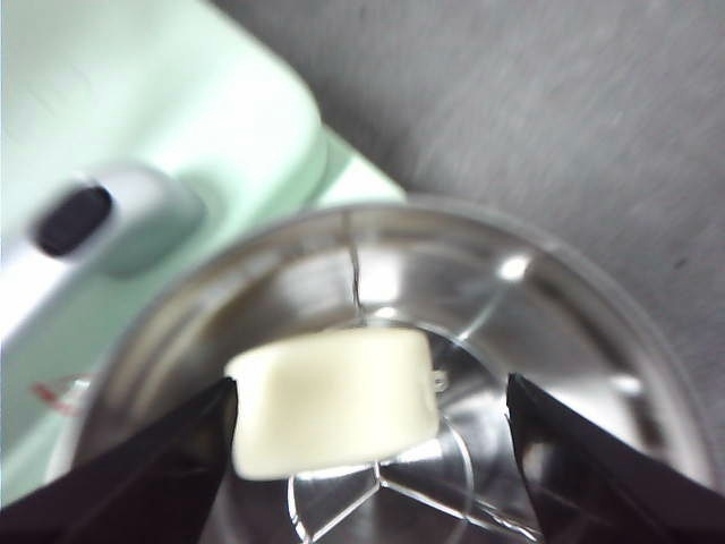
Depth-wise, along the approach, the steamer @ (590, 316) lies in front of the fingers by 0.4 in.
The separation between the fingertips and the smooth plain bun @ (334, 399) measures 0.5 in.
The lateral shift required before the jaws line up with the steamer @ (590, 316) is 2.1 in right.
